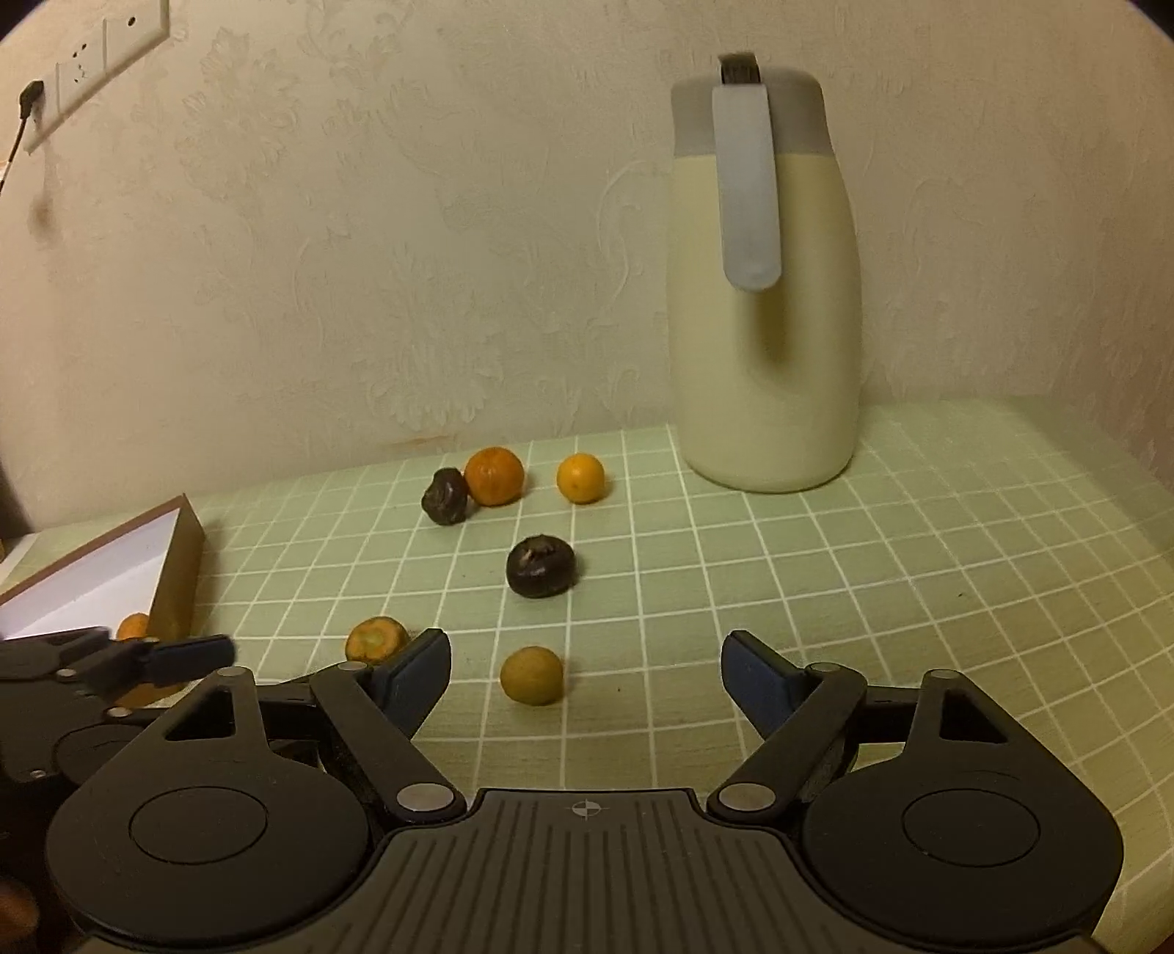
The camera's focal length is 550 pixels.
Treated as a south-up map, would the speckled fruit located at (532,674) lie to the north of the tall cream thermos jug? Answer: yes
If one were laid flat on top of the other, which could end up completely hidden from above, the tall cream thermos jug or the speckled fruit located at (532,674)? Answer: the speckled fruit
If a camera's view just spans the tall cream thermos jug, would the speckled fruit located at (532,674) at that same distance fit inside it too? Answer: yes
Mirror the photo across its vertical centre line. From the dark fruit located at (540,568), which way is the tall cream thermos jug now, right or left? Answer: left
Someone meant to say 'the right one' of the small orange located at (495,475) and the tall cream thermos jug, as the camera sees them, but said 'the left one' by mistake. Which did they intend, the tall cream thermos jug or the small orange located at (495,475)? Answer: the tall cream thermos jug
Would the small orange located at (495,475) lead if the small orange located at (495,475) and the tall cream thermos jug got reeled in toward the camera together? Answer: no
